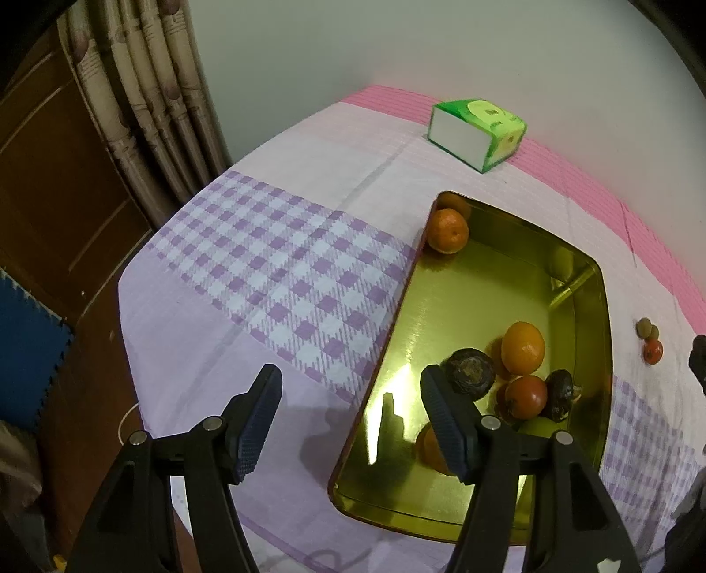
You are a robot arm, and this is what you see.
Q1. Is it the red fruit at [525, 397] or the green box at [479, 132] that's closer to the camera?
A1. the red fruit

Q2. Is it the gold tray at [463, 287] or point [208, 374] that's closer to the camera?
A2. point [208, 374]

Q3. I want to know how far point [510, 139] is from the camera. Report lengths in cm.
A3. 27.6 cm

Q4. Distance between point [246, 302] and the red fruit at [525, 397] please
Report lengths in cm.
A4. 21.8 cm

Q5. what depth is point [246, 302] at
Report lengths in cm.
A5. 20.7 cm

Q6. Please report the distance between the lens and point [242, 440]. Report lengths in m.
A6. 0.071 m

